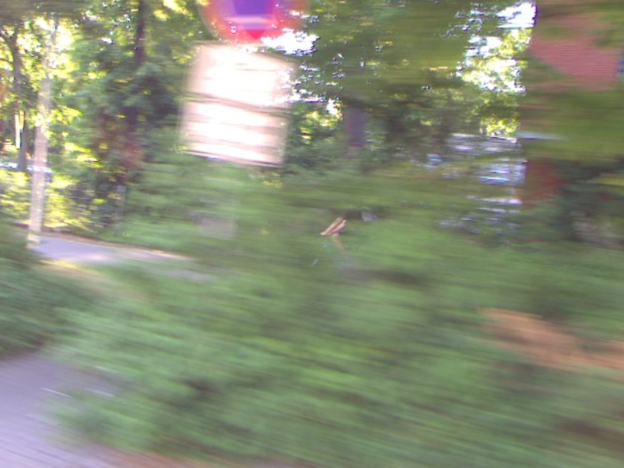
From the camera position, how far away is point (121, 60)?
20064mm

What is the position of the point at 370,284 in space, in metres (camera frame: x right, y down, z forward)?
(0.36, 0.31, 4.97)

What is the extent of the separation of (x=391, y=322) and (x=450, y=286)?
2.66 ft

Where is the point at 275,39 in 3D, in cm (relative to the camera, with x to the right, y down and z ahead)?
(-24, -117, 476)

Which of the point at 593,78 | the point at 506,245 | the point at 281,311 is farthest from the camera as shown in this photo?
the point at 506,245

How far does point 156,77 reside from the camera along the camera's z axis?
20.0 m

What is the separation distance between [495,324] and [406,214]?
971mm

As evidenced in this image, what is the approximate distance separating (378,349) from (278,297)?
623 mm

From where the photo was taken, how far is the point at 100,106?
2008 centimetres

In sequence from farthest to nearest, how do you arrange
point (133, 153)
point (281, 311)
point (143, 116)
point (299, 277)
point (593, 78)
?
point (143, 116), point (133, 153), point (299, 277), point (593, 78), point (281, 311)

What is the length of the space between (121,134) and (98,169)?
1488mm

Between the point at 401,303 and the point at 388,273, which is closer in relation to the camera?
the point at 401,303

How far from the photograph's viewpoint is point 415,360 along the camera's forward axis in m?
4.87

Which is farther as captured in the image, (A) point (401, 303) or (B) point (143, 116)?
(B) point (143, 116)

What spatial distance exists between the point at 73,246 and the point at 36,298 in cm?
974

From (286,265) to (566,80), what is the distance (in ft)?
7.13

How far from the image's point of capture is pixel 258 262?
5.30 m

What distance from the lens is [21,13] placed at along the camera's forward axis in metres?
7.41

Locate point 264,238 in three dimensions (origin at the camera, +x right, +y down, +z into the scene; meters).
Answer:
(-0.31, 0.03, 4.67)

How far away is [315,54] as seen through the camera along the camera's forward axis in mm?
6170

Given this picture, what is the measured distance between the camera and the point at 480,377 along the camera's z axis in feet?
14.6

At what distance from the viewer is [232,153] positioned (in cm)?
466

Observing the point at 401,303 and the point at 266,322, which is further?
the point at 401,303
